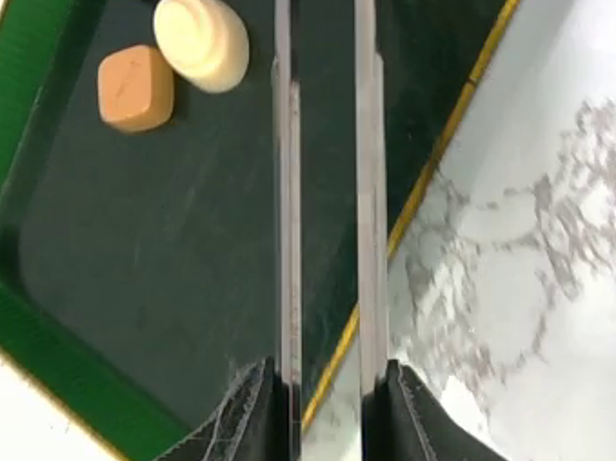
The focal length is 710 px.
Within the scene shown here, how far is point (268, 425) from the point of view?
11.4 cm

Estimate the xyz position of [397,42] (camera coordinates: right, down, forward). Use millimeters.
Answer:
(26, -55, 213)

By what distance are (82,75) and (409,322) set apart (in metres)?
0.161

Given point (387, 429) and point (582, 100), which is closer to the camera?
point (387, 429)

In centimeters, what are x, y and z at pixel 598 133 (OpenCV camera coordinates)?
(7.6, -2.5, 18.3)

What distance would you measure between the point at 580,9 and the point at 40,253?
0.211 metres

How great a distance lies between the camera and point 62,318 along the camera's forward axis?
0.894ft

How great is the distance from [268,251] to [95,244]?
7.6cm

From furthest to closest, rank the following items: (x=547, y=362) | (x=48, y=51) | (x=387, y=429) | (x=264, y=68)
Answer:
(x=48, y=51), (x=264, y=68), (x=547, y=362), (x=387, y=429)

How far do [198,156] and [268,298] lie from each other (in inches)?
2.21

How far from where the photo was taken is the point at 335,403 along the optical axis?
21.4 cm

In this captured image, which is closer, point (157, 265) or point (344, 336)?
point (344, 336)

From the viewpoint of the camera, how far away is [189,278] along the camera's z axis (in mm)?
245

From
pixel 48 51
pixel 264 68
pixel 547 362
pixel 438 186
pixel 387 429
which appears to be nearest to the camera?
pixel 387 429

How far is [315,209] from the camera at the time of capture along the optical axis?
0.222 metres

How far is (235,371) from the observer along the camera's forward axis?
0.759ft

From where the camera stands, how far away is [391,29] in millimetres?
215

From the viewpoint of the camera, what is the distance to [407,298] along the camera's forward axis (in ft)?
0.673

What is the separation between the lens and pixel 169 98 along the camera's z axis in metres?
0.250

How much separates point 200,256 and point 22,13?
4.63 inches

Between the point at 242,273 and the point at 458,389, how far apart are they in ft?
0.264

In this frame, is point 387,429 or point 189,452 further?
point 387,429

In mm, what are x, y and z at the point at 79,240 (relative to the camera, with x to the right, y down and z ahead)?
(-86, 4, 272)
